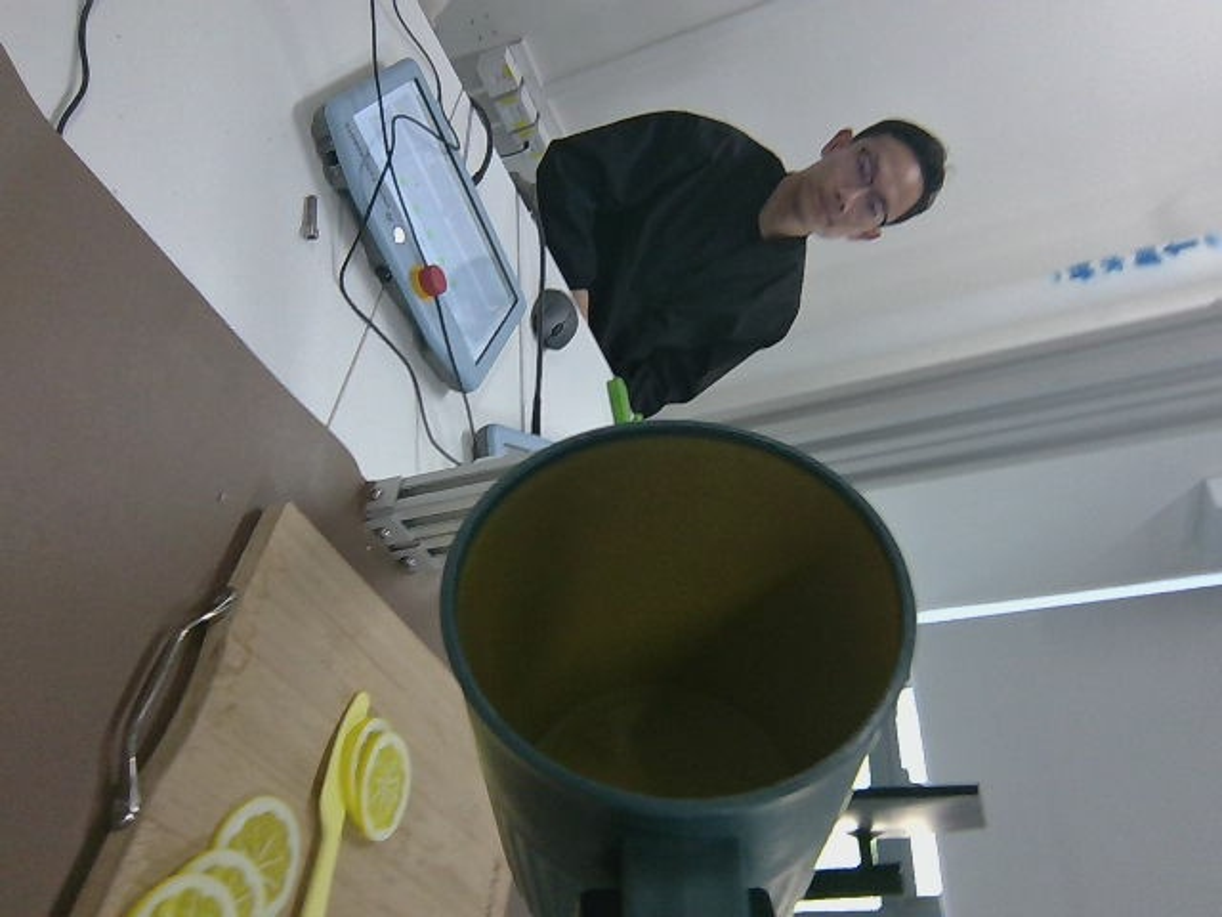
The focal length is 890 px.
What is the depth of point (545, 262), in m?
1.22
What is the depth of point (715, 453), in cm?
16.5
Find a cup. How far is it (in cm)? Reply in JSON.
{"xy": [678, 631], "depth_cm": 19.6}
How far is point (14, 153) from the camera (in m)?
0.39
